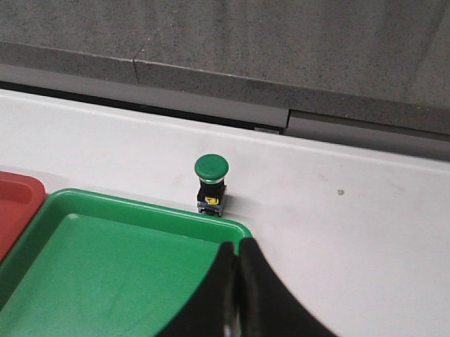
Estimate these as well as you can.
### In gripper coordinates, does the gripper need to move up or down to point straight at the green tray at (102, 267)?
down

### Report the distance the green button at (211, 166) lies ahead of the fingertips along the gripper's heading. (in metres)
approximately 0.282 metres

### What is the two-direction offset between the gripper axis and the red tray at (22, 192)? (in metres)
left 0.261 metres, down 0.112 metres

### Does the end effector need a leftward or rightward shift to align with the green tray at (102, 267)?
left

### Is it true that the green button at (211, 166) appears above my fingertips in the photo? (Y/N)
Y

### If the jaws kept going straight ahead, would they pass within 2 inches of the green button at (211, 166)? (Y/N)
N

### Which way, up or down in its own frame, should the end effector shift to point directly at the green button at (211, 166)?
down

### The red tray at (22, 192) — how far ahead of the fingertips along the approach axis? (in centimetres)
approximately 30.6 centimetres

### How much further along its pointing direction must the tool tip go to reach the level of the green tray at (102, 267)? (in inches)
approximately 9.4 inches

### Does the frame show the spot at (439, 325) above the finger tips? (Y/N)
N

